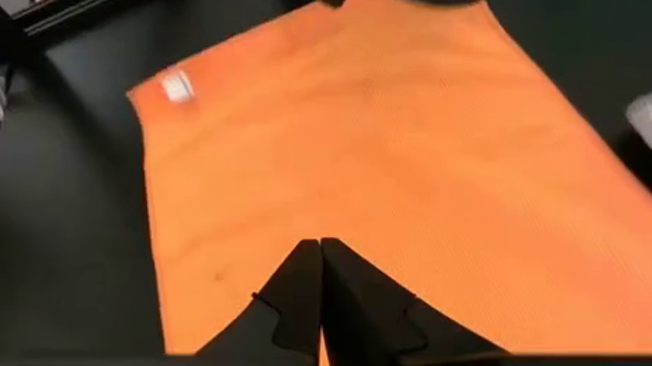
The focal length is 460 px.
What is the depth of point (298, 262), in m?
0.09
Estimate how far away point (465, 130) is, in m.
0.30
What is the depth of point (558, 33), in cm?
31.6
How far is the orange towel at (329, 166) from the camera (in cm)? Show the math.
Real span ~ 32.3 cm
Edge pixels: (146, 166), (622, 166)
Apparent span = 622 - 146 = 476 px
Depth = focal length * real span / apparent span = 460 * 32.3 / 476 = 31.2 cm
